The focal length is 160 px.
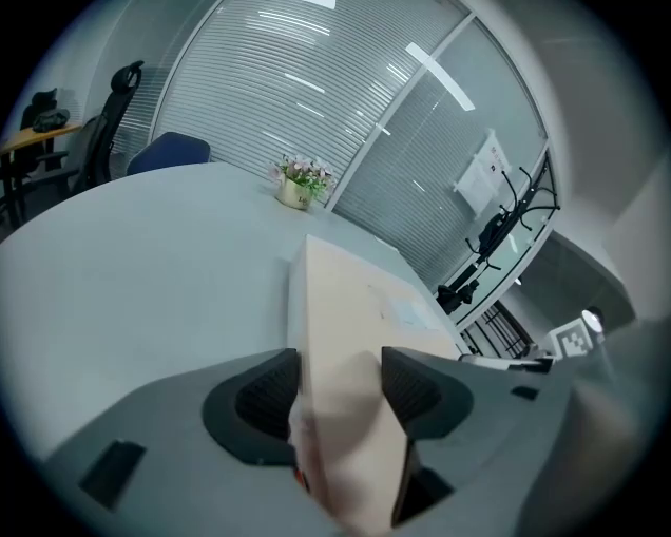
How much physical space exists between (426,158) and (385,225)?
16.19 inches

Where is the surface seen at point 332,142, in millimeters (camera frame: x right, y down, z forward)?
(-13, -548, 585)

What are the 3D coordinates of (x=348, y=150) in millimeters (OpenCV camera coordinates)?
(57, -524, 606)

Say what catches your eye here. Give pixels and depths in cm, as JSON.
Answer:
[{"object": "folder", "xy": [342, 298], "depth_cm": 12.7}]

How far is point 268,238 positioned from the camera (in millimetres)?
284

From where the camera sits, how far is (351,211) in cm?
78.4

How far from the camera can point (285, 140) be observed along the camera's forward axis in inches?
22.13

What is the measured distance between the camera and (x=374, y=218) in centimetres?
81.3

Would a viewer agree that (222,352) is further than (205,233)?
No

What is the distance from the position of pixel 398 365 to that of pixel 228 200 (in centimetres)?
42.8

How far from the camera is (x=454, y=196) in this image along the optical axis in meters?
0.74

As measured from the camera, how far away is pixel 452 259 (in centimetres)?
99.7

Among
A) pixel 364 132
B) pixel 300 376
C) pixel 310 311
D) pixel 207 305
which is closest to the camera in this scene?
pixel 300 376

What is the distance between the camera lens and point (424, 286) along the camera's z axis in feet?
1.97

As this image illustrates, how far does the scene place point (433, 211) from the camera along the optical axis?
2.611 ft

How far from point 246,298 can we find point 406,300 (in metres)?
0.18

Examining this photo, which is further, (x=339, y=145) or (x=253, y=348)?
(x=339, y=145)

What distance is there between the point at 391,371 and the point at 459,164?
1.05 m
